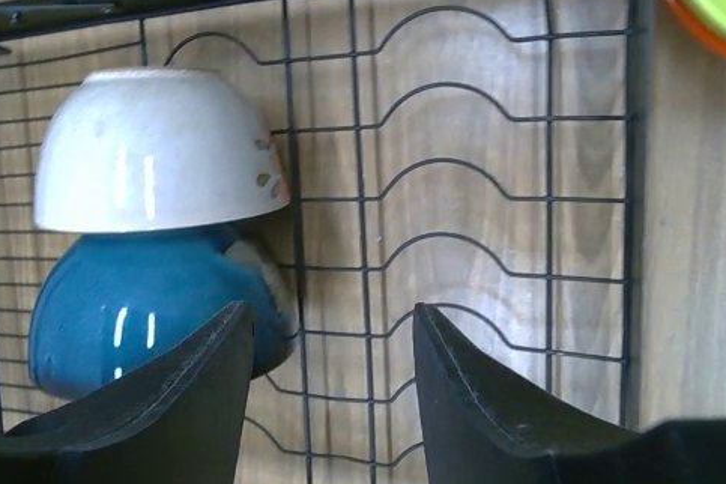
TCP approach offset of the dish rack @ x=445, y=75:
17.1 cm
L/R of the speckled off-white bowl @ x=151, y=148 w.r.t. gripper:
left
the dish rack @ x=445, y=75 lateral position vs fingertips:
5.1 cm right
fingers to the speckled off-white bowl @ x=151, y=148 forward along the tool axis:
9.4 cm
